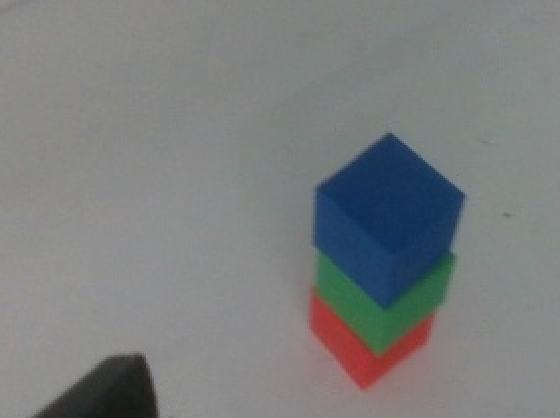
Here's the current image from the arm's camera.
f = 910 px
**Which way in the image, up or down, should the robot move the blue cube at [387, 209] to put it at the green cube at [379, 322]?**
down

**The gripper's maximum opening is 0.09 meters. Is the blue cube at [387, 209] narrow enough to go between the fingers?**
yes

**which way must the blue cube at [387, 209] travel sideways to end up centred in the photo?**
left

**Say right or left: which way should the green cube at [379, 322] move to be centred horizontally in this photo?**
left

